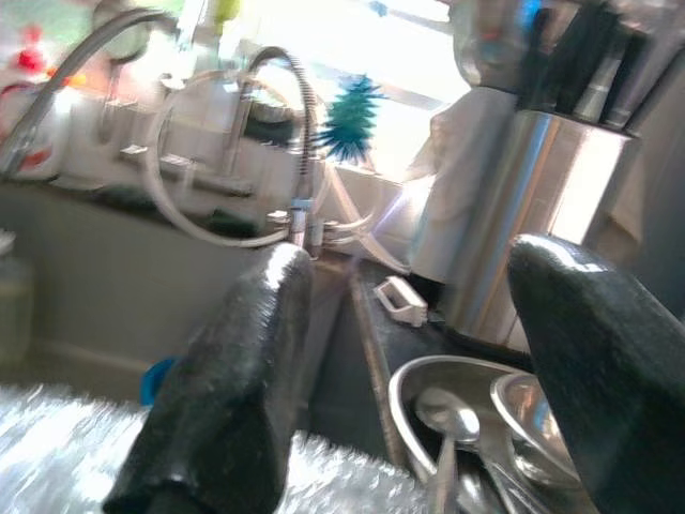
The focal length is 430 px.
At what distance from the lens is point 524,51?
17.45 inches

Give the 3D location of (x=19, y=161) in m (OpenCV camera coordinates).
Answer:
(-0.306, -0.084, 0.406)

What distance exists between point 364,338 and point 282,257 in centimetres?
32.3

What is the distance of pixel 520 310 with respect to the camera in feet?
0.302

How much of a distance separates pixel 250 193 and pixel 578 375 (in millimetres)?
537

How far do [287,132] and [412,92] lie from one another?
195mm

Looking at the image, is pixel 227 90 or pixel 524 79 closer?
pixel 524 79

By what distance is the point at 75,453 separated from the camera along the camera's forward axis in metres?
0.147

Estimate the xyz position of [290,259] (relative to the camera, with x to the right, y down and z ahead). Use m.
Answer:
(-0.010, 0.002, 0.082)

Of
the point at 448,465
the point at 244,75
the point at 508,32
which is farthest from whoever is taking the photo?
the point at 244,75

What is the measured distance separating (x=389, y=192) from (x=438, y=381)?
363 mm

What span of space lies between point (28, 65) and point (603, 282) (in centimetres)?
68.1

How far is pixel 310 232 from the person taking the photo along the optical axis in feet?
1.377

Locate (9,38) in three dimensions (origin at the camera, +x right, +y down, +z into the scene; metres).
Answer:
(-0.416, -0.265, 0.538)

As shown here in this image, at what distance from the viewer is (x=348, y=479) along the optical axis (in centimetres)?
16.8

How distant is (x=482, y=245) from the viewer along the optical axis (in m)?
0.408

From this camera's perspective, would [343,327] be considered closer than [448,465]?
No

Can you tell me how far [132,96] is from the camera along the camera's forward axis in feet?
1.998

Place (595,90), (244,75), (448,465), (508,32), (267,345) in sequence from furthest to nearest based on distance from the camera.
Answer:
(244,75) → (508,32) → (595,90) → (448,465) → (267,345)

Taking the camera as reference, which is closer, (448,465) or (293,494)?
(293,494)

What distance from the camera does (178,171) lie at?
1.813 feet

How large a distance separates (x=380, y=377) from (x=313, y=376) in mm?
299

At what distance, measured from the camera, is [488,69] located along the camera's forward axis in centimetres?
47.4
